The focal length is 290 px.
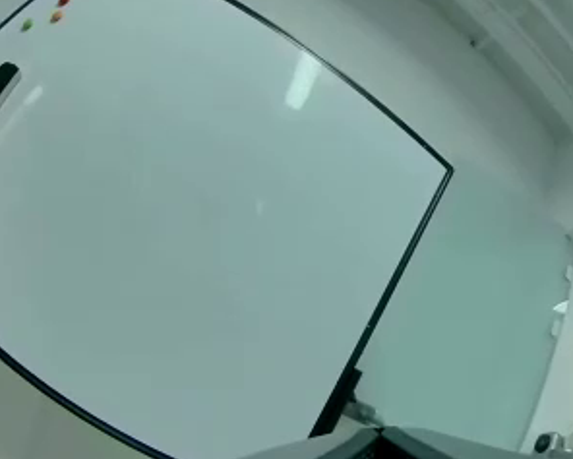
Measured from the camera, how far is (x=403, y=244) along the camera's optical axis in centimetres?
62.0

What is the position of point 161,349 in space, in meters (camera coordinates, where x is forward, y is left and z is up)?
(0.486, 0.225, -0.197)

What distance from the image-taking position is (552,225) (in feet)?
3.614

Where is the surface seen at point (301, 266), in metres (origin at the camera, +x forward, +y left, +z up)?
(0.566, -0.027, -0.070)

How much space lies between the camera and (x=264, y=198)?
0.583 meters

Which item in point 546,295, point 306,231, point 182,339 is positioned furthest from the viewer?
point 546,295

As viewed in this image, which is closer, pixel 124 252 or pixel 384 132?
pixel 124 252

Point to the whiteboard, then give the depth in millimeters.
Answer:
(136, 227), 527 millimeters

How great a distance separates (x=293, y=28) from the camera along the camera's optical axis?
141.5 cm

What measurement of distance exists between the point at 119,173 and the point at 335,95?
0.474m

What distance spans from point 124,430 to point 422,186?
0.802 metres

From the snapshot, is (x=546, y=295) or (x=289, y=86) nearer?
(x=289, y=86)

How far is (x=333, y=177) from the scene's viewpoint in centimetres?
62.1

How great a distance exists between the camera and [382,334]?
1010mm

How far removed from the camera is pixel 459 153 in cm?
138.8

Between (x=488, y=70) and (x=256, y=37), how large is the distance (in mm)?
1881

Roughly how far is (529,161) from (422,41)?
103.8 centimetres

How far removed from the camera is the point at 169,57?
24.18 inches
